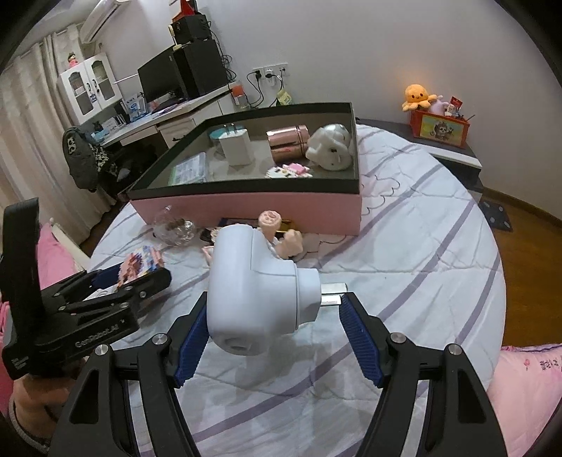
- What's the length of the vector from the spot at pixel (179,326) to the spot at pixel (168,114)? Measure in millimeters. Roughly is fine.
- Roughly 1277 mm.
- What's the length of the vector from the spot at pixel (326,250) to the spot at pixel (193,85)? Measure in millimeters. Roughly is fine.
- Roughly 1327 mm.
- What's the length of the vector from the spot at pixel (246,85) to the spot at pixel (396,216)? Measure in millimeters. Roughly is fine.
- Roughly 1466 mm.
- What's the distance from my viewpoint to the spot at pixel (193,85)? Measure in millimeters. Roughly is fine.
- Roughly 966 mm.
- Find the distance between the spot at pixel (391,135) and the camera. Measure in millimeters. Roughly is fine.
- Roughly 294 mm.
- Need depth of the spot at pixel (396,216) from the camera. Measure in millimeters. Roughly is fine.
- Roughly 189 mm.
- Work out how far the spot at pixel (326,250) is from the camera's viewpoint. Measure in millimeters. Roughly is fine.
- Roughly 184 mm.
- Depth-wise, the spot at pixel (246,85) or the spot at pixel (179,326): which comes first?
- The spot at pixel (179,326).
